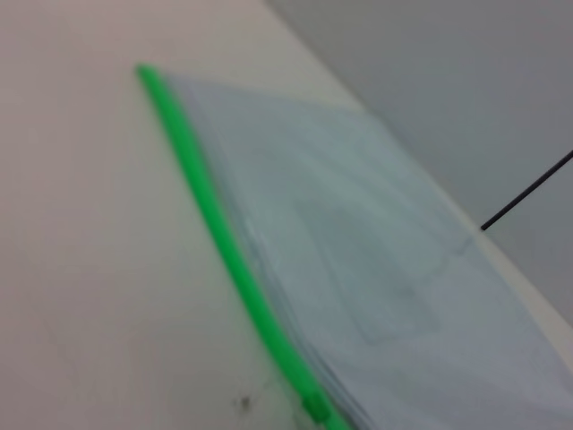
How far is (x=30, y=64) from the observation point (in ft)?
0.906

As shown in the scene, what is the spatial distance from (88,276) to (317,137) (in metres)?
0.220

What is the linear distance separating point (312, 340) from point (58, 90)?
0.580 ft

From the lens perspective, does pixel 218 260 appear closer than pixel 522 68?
Yes

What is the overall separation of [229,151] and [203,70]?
0.078 metres

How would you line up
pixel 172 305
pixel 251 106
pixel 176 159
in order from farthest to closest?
pixel 251 106 → pixel 176 159 → pixel 172 305

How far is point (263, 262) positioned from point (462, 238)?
8.19 inches

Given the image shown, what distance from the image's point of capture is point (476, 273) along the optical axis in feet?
1.302

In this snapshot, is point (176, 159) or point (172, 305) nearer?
point (172, 305)

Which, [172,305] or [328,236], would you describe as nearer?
[172,305]

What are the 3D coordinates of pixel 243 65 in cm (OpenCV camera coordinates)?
(-3.7, -11.1, 40.2)

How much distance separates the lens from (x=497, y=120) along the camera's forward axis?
43.8 centimetres

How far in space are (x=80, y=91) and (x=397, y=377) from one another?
0.219m

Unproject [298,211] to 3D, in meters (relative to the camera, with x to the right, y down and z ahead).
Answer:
(0.004, -0.003, 0.320)

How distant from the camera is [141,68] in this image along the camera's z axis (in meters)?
0.326

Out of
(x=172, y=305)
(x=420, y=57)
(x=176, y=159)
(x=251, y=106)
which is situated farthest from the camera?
(x=420, y=57)

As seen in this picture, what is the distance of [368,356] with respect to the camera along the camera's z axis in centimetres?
27.3

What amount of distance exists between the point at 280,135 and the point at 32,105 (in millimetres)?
158

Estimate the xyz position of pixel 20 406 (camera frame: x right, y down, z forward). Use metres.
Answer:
(-0.086, 0.060, 0.172)

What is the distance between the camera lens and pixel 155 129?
0.297 meters

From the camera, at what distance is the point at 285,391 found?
23.0cm

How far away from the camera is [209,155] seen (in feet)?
1.010

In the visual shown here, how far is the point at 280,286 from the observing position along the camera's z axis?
27.0 cm
